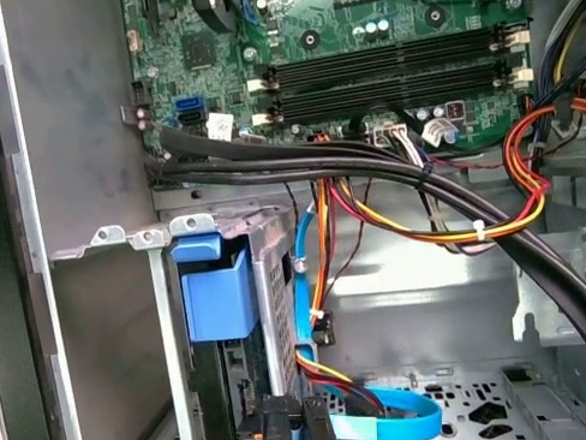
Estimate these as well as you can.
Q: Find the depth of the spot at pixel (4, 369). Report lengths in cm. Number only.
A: 17.0
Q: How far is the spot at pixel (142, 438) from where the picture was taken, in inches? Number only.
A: 10.2
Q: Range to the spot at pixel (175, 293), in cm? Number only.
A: 18.4
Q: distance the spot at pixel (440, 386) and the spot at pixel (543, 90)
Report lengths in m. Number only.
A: 0.192
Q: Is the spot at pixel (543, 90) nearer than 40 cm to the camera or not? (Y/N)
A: Y
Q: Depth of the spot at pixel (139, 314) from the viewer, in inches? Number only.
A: 11.4
